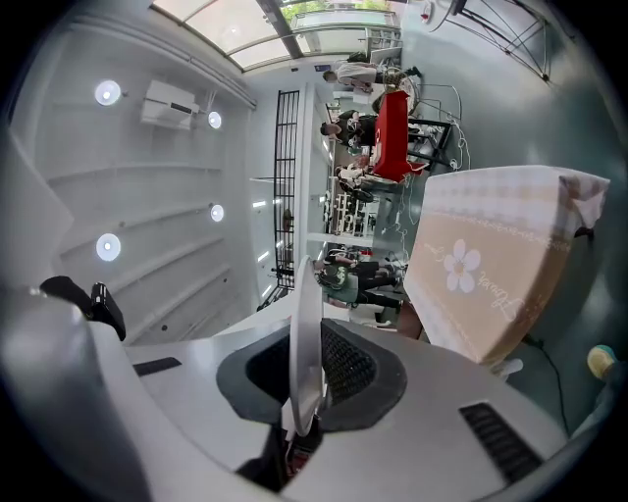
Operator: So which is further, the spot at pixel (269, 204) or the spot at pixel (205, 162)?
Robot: My answer is the spot at pixel (269, 204).
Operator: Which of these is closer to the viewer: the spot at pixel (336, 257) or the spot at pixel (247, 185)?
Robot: The spot at pixel (336, 257), it seems.
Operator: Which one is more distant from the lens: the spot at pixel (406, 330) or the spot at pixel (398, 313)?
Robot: I think the spot at pixel (398, 313).
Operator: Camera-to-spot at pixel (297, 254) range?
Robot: I'd estimate 5.68 m.
